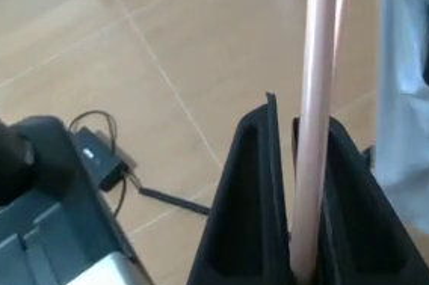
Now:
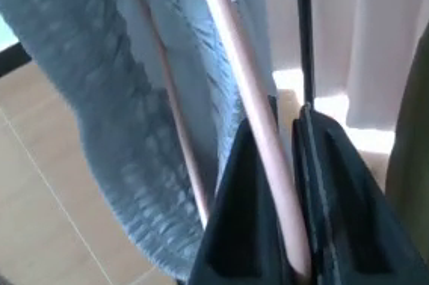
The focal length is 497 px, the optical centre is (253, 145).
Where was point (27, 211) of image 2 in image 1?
[147, 98]
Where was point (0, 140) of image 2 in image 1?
[122, 32]
